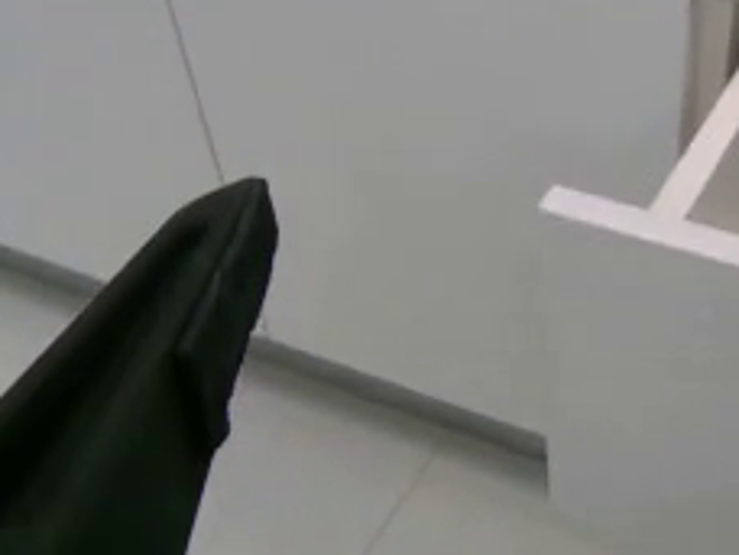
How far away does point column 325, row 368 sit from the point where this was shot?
approx. 103.4 cm
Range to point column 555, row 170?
approx. 66.9 cm
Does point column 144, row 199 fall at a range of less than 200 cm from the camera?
yes
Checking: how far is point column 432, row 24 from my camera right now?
approx. 65.4 cm
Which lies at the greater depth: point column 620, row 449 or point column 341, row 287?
point column 341, row 287
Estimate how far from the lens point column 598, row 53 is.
approx. 59.9 cm
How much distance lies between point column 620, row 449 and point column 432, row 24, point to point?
approx. 29.8 cm
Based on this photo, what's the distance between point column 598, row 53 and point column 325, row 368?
approx. 51.3 cm
